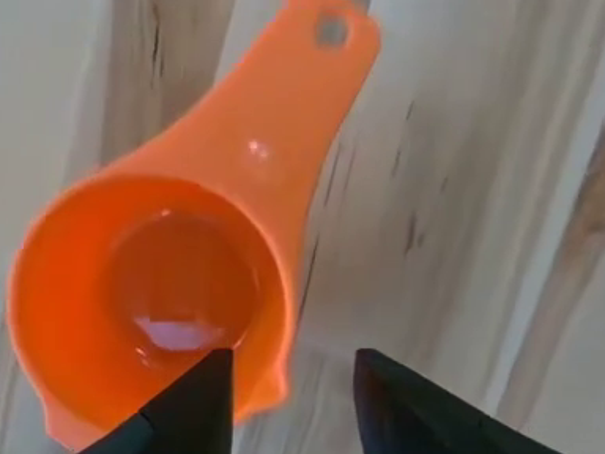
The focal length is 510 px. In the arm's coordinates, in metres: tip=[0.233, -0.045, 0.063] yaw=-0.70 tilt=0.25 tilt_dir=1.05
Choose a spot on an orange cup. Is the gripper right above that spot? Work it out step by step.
Orange cup: at (161, 295)
Spot straight below the gripper: (297, 344)
Gap right in the image: about -0.045 m
Gap up in the image: about 0.009 m
Image right, in the arm's axes = (cos(yaw), sin(yaw)) = (cos(-0.70), sin(-0.70)) = (0.765, -0.644)
Image up, in the arm's axes = (-sin(yaw), cos(yaw)) = (0.644, 0.765)
Move = gap right * image right + gap up * image up = -0.045 * (0.765, -0.644) + 0.009 * (0.644, 0.765) = (-0.029, 0.036) m
New position = tip + move = (0.233, -0.045) + (-0.029, 0.036) = (0.204, -0.009) m
Distance to move = sqrt((-0.029)^2 + 0.036^2) = 0.046 m
Lined up (within 0.02 m)? 0.046 >= 0.02, so no
